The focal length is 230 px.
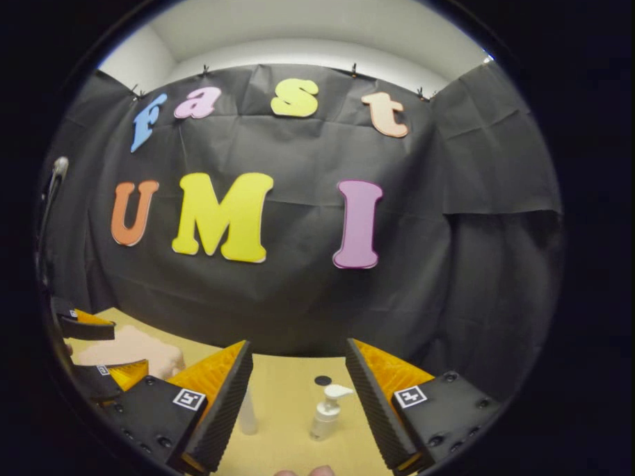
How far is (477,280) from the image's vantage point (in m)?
0.745

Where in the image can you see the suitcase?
[131, 348]

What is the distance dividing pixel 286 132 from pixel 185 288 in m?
0.756

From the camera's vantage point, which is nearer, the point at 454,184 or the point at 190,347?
the point at 190,347

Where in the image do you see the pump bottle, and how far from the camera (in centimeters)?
(327,412), 29.7 centimeters

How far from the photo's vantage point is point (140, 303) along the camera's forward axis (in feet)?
2.320

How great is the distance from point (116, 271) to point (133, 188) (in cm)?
42.7

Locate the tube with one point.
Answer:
(247, 415)

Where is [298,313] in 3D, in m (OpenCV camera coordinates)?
(-0.062, 0.298, 0.757)

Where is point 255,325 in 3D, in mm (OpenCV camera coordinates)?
(-217, 352, 740)

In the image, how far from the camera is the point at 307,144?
0.781 m

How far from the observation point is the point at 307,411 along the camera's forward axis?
42.0 centimetres

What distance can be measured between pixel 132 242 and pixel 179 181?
348mm

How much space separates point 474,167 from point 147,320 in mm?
1576

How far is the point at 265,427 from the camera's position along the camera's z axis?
33.3 cm

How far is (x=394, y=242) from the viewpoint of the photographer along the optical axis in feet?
2.678

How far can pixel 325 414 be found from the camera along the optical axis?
29.5cm

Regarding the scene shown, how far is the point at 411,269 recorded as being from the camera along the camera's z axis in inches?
32.69
